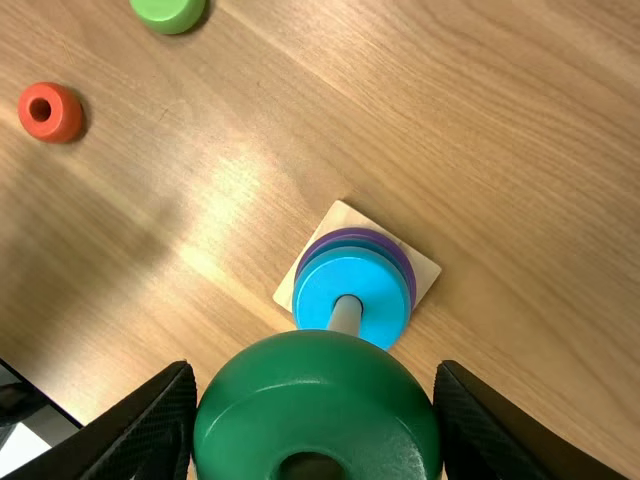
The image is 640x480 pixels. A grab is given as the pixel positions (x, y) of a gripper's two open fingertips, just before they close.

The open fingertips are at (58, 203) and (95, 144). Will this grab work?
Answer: No

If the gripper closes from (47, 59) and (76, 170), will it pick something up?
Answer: Yes

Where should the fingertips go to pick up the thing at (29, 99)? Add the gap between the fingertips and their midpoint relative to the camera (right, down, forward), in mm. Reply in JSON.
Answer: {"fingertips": [[52, 157], [67, 72]], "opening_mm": 65, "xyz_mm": [-194, -97, 294]}

